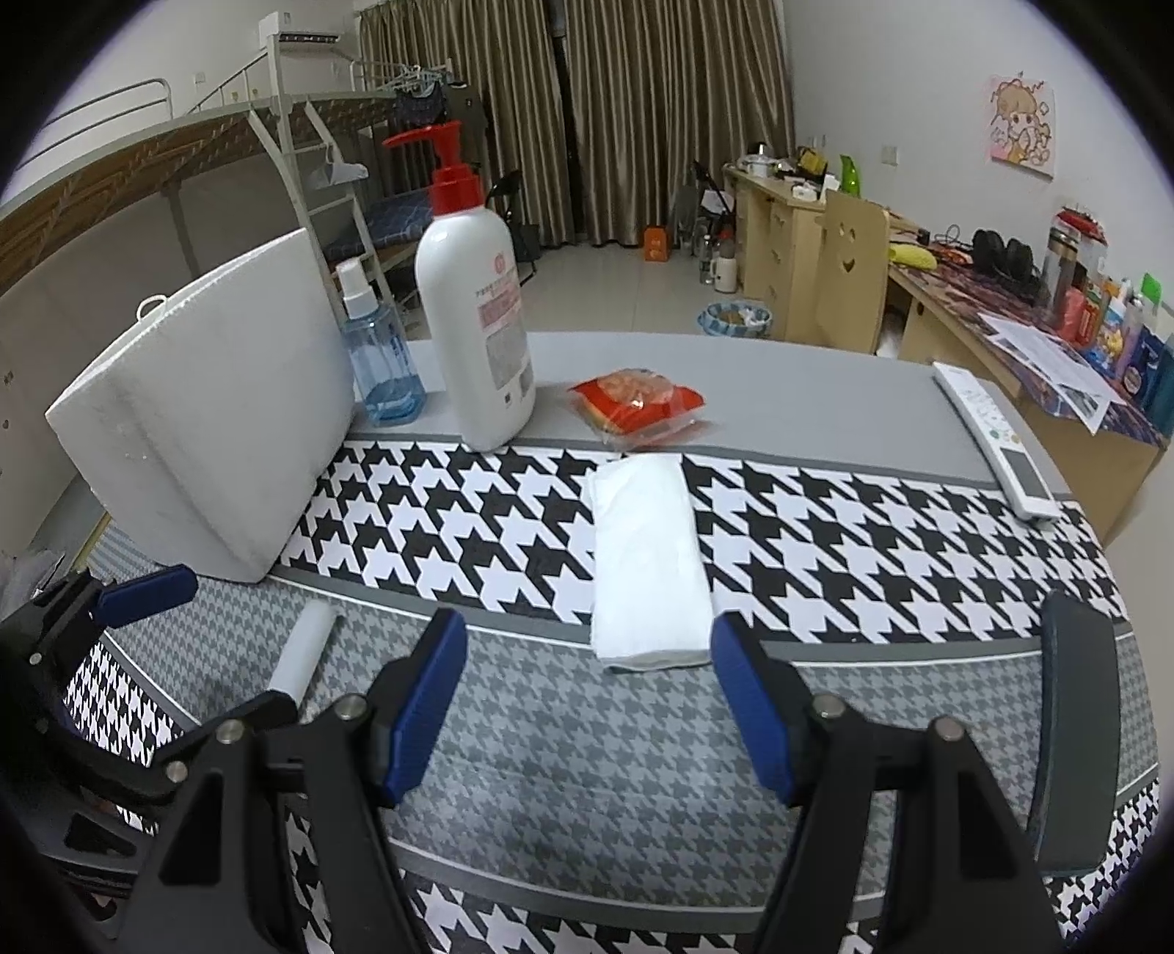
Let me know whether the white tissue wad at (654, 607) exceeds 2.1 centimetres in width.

Yes

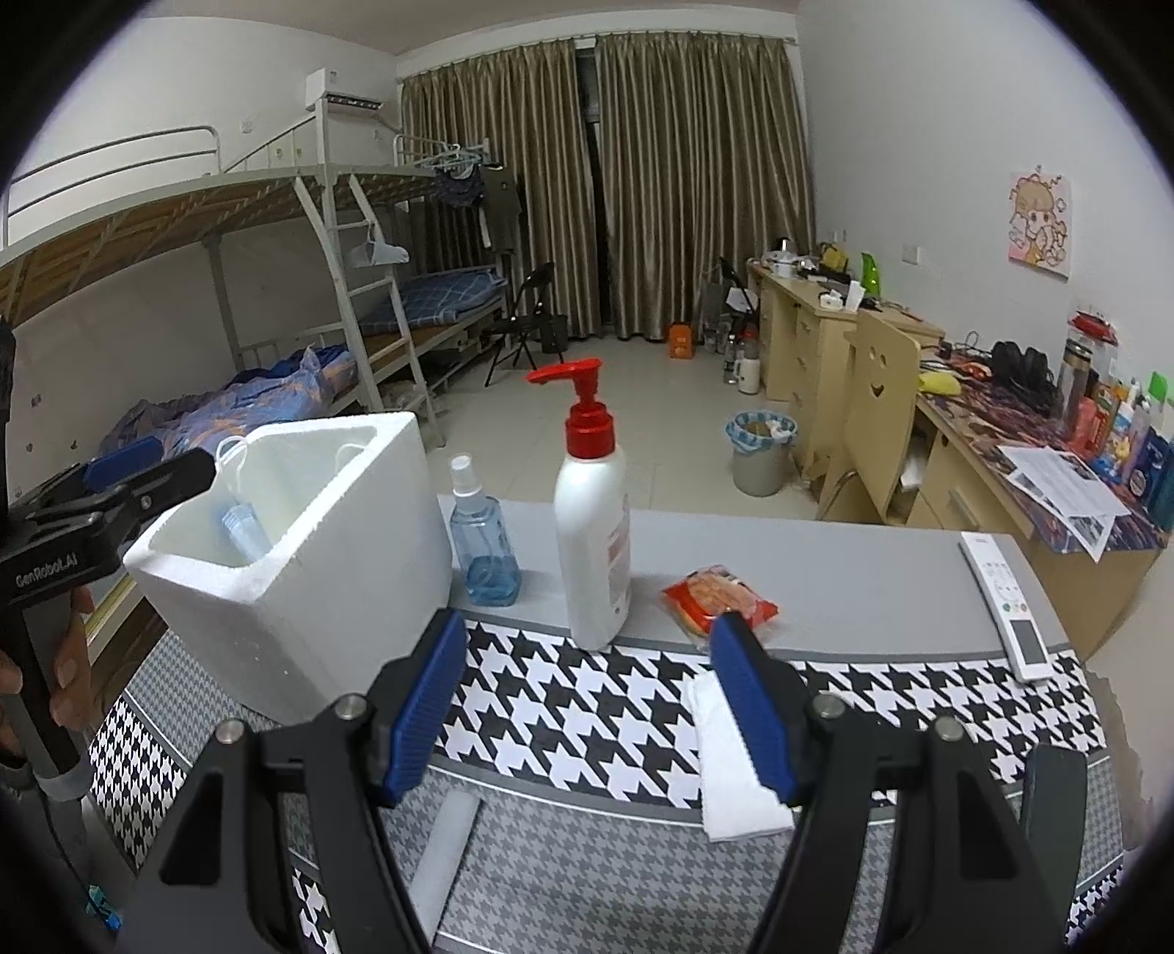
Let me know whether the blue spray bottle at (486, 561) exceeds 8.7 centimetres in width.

No

